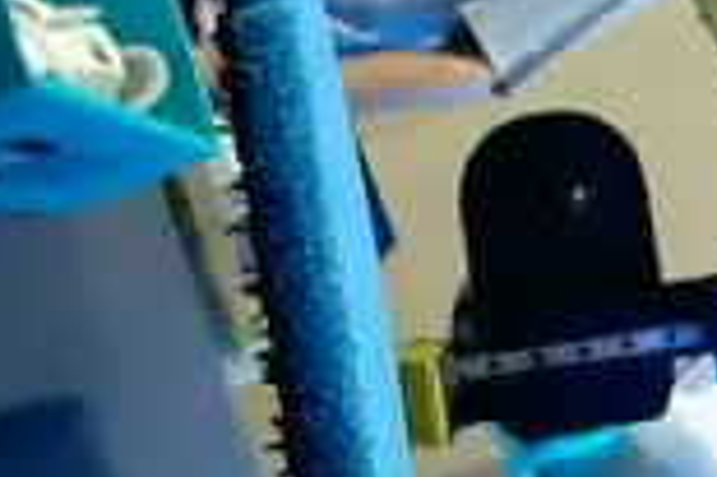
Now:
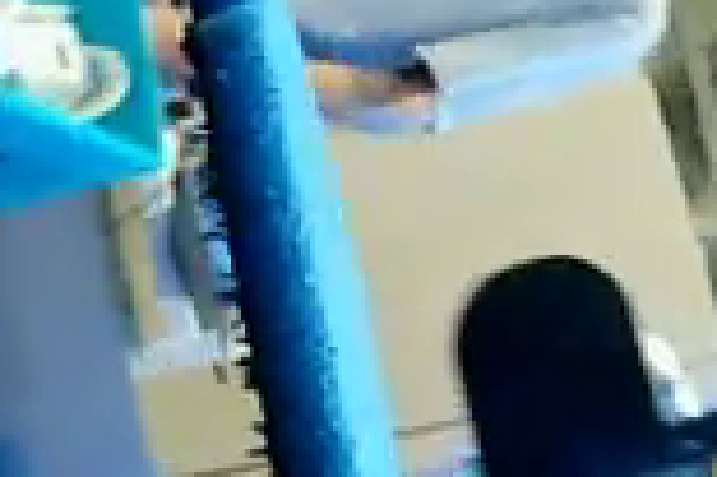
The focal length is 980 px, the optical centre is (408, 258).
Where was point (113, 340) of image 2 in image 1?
[196, 335]
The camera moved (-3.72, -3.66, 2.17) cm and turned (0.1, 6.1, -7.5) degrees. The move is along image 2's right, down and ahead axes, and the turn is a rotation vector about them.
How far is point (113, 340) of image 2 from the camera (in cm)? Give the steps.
In image 1: (196, 335)
Lens distortion: too large to triangulate
Depth ~ 96.2 cm
